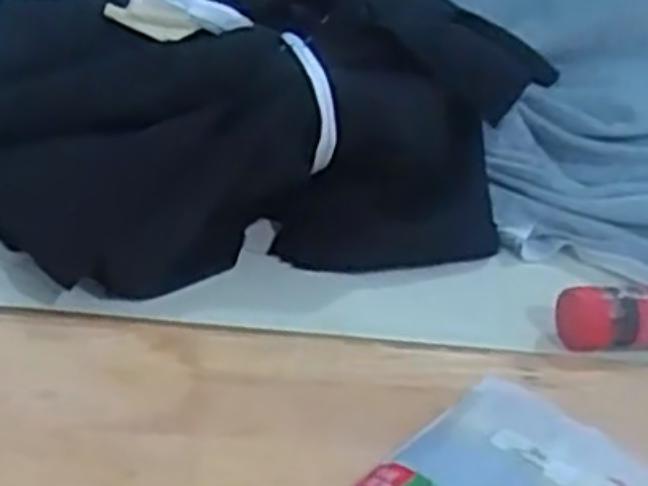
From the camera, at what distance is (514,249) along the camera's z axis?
776mm

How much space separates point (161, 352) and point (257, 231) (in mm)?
173

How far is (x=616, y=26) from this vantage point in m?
0.886

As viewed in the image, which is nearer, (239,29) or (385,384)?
(385,384)

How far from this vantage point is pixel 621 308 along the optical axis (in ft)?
2.213

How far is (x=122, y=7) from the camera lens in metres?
0.822

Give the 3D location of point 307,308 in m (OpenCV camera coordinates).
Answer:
(-0.013, 0.045, 0.694)

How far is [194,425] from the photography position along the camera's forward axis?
55.8cm

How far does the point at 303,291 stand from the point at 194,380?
0.448 feet

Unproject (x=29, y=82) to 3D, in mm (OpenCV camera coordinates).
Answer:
(-234, -127, 773)

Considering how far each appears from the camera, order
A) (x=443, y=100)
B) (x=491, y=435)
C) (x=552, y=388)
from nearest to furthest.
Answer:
(x=491, y=435)
(x=552, y=388)
(x=443, y=100)

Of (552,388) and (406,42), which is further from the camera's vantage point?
(406,42)

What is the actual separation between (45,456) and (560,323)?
1.131ft

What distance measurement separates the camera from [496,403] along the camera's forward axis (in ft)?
1.971

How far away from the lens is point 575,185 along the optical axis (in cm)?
80.1

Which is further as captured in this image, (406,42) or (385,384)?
(406,42)

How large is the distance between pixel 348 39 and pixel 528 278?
0.220 meters

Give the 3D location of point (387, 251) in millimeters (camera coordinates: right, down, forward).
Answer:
(45, 5, 744)

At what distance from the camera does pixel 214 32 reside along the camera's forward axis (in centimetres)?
72.8

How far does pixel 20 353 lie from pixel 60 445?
0.084 m

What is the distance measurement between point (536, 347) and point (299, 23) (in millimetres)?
280

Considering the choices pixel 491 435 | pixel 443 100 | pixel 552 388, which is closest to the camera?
pixel 491 435

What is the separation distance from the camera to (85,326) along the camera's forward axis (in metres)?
0.630
